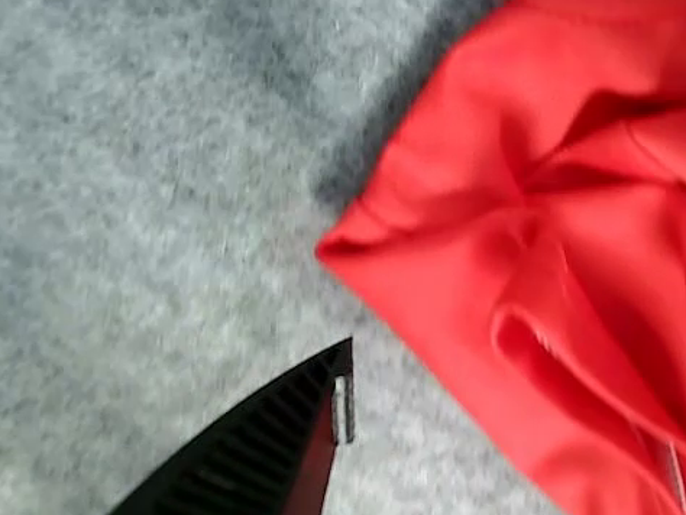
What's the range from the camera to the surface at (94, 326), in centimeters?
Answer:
16.6
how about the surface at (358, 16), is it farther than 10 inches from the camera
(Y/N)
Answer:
N
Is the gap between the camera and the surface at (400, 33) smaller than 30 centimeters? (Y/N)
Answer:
Y
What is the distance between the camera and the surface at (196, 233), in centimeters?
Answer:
15.2
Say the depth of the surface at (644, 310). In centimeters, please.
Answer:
13.2
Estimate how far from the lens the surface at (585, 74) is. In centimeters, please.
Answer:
12.0
